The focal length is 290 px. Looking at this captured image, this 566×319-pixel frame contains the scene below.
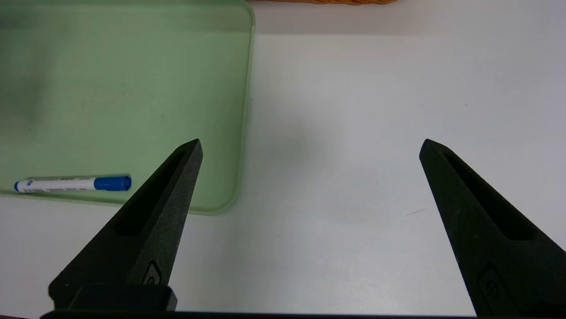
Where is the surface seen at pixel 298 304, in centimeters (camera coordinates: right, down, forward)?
(1.5, 15.6, 31.1)

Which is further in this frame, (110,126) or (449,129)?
(110,126)

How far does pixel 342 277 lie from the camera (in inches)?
12.24

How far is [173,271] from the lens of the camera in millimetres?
330

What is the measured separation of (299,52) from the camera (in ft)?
1.157

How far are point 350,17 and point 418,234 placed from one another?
0.881ft

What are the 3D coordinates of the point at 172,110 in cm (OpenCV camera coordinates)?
(-14.1, -6.4, 35.7)

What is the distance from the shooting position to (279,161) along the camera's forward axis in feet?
1.102

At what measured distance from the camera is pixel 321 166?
331mm

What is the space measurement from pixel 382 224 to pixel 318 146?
0.366 ft

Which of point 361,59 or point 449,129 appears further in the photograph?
point 361,59

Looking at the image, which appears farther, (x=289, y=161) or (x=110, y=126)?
(x=110, y=126)

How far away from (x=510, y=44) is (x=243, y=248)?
388 mm

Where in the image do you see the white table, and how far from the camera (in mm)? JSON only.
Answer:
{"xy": [332, 244], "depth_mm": 317}

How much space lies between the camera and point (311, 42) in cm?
35.3

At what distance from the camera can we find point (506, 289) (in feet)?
0.219

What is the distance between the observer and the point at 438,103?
32.8cm

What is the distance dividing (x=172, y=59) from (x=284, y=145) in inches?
7.25
